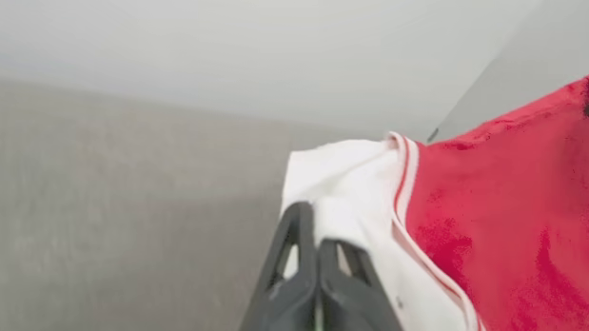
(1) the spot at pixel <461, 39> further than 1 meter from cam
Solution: no
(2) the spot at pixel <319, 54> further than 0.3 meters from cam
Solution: yes
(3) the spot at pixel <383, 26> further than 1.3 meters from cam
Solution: no
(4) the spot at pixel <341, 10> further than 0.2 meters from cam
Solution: yes
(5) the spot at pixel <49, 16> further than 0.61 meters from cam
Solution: no
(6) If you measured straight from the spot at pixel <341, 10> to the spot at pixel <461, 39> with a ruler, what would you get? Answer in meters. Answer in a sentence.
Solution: The straight-line distance between the spot at pixel <341, 10> and the spot at pixel <461, 39> is 0.197 meters.
